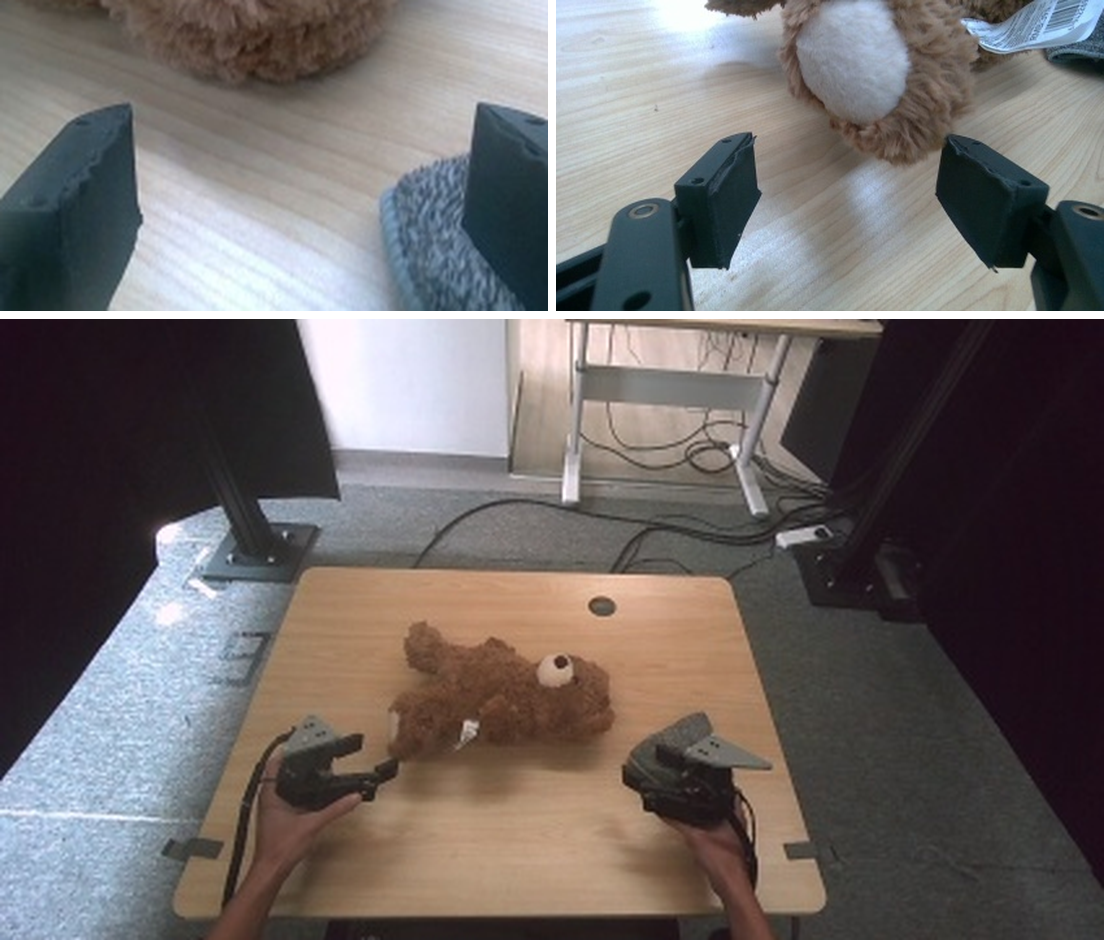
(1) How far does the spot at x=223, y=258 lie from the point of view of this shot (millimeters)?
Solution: approx. 175 millimeters
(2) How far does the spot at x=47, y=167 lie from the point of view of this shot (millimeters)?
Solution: approx. 79 millimeters
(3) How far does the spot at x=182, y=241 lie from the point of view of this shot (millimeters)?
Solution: approx. 182 millimeters
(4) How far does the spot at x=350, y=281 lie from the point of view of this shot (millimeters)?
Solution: approx. 163 millimeters
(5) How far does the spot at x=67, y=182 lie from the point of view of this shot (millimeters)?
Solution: approx. 75 millimeters
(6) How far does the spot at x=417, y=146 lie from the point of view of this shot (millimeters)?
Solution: approx. 191 millimeters
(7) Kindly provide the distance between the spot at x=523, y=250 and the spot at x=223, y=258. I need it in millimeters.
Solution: approx. 104 millimeters
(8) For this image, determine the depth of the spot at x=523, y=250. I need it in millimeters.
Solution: approx. 87 millimeters
